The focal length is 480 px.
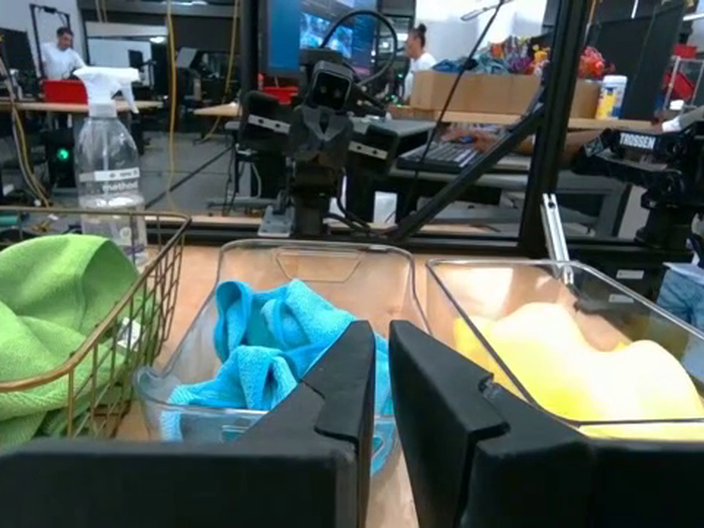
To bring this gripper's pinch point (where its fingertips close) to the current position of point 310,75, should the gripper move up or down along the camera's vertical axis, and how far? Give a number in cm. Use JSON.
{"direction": "up", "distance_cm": 26.7}

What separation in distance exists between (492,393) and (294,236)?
0.700m

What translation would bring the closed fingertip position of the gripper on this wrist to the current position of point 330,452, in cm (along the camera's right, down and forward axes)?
(-0.8, -0.6, -7.4)

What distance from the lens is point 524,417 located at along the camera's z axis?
0.211ft

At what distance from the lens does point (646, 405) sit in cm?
29.9

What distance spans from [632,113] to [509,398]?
10.800 feet

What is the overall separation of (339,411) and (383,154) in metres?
0.568

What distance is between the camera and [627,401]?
0.968ft

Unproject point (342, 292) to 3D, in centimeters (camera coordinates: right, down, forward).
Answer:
(-1.0, 2.8, 47.2)

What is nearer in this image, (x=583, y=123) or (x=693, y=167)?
(x=693, y=167)

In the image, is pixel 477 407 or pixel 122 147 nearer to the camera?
pixel 477 407

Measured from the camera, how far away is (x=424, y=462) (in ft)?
0.267

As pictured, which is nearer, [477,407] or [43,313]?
[477,407]

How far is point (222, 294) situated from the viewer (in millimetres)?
397

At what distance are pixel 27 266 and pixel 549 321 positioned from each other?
1.393 feet

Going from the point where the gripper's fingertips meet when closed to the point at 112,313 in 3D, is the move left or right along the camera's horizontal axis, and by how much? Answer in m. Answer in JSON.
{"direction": "left", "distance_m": 0.147}

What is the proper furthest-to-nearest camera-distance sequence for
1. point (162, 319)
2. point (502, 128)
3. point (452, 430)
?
point (502, 128)
point (162, 319)
point (452, 430)

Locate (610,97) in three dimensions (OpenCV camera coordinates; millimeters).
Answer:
(1360, -875, 2532)

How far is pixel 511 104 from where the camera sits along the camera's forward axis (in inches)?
92.32

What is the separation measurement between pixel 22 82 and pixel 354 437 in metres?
4.944

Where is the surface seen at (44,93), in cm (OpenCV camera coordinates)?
(-263.6, -146.6, 396.5)

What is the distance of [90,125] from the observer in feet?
1.945

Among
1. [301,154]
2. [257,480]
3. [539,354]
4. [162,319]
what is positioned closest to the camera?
[257,480]

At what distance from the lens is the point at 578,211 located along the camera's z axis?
3.084 meters

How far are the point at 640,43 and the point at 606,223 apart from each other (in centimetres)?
108.4

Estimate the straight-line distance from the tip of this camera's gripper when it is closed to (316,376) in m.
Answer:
0.035

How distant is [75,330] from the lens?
1.208 ft
